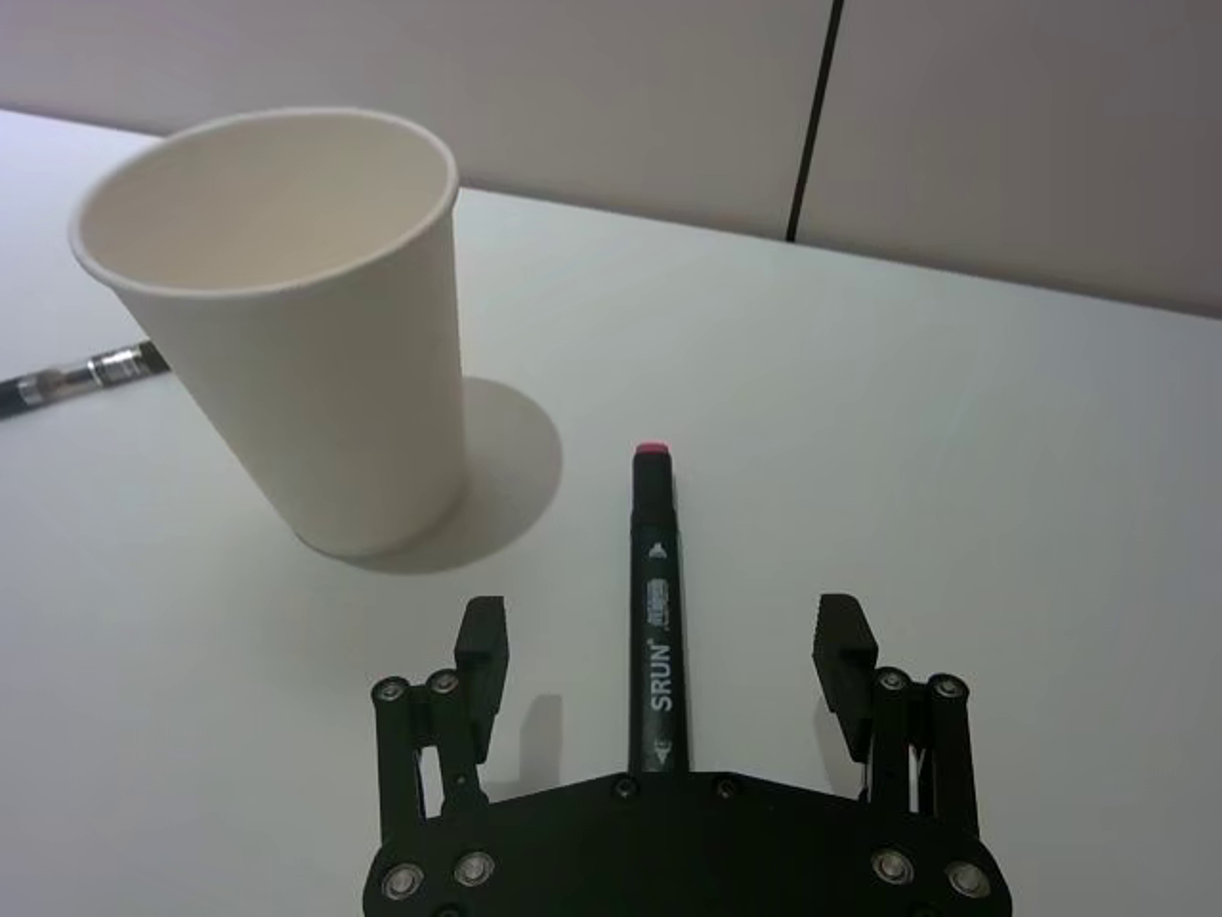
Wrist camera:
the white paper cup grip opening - 8 cm
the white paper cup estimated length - 12 cm
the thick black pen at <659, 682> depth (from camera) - 20 cm
